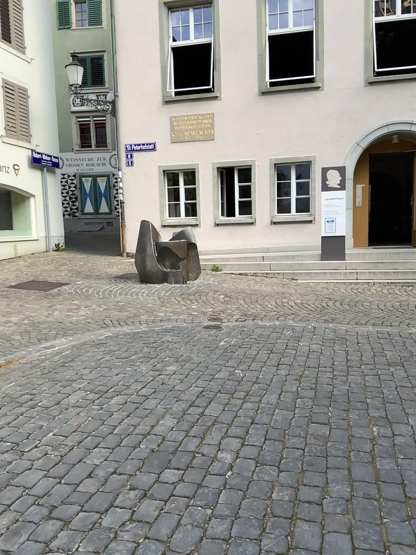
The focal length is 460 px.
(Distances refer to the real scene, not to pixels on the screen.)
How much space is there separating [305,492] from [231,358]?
2.29 m

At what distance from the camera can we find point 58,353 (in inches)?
183

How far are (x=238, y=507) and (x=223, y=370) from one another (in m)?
1.98

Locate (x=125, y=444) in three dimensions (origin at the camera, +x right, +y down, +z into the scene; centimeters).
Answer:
(-50, 102, 278)

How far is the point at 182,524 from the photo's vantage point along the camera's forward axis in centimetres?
205

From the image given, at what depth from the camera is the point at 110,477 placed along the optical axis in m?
2.43

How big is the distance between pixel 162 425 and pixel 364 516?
1378 millimetres

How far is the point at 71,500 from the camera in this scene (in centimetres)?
224

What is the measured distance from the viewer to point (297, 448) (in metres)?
2.68

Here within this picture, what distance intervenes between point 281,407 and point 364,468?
86 centimetres

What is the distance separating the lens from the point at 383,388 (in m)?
3.60

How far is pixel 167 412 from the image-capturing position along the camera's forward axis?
127 inches

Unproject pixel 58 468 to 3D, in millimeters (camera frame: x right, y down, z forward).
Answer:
(-827, 1057, 2533)

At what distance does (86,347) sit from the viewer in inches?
192

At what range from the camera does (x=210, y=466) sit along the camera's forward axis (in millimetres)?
2512

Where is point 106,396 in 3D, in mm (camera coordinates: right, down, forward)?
(-783, 921, 3514)
